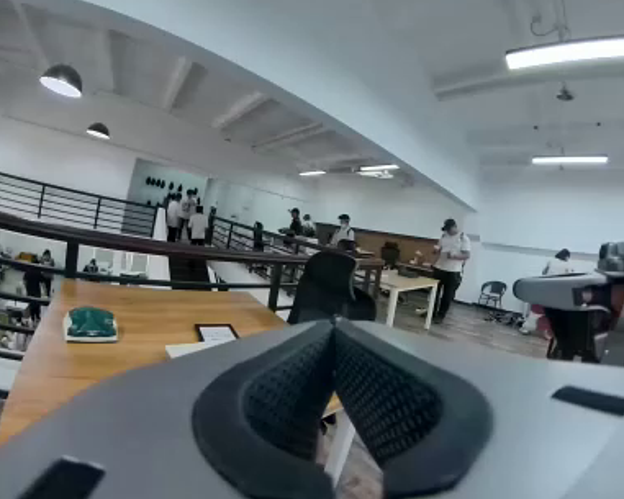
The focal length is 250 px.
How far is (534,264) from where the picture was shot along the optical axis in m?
3.990

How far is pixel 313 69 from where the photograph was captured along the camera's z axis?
1.609 m

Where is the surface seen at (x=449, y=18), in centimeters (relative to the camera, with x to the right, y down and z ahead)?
(144.7, -239.4, 165.6)

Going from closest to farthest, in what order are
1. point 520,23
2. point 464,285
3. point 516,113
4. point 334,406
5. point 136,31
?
1. point 334,406
2. point 136,31
3. point 520,23
4. point 516,113
5. point 464,285

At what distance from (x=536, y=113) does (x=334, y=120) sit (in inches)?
141.63

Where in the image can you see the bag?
[190,350]

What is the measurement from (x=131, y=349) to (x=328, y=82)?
6.877 ft

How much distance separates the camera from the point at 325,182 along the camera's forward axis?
24.512 ft

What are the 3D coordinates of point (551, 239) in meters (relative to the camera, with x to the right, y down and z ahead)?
(4.779, 0.017, 3.726)

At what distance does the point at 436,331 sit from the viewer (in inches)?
136.32

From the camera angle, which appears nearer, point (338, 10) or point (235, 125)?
point (338, 10)

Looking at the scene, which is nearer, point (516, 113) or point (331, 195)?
point (516, 113)

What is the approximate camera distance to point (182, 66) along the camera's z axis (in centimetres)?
337.9

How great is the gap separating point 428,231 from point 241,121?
5.464m

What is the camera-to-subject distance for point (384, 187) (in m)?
6.274

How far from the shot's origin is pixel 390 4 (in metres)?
1.680

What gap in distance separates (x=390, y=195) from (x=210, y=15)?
579.4 cm

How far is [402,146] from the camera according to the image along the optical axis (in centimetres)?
251.1
